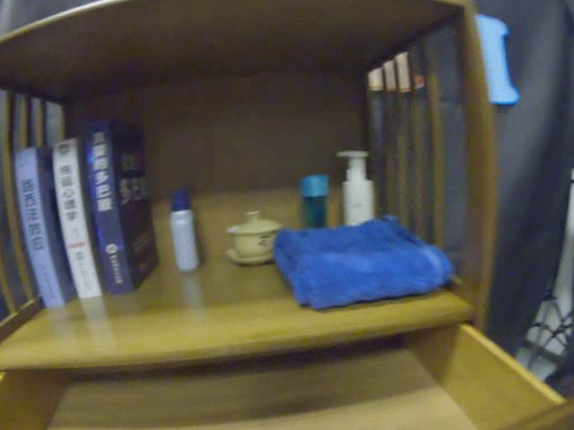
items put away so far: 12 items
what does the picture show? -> A wooden shelf holding some books, a few bottles, a lidded ceramic cup and a folded blue towel, with an open drawer below.
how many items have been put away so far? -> 12 items
Give the depth of the blue towel seen at [359, 263] relative to the camera. Report lengths in millimetres. -> About 369 mm
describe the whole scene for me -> A wooden shelf unit has three upright books on the left, a small white bottle with a dark blue cap and a lidded ceramic cup near the middle, and a folded blue towel on the right. Behind the towel are a teal-capped container and a white pump bottle. An open drawer is below the shelf, and dark fabric hangs off to the right.
When you look at this photo, can you tell me which of the two, the surface at [417, 273] or the surface at [109, 94], is positioned farther away from the camera that took it? -> The surface at [109, 94]
what depth is the drawer seen at [255, 421] at
Report lengths in millimetres. -> About 332 mm
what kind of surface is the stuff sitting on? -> It's all on a wooden shelf with a back panel and slatted sides.
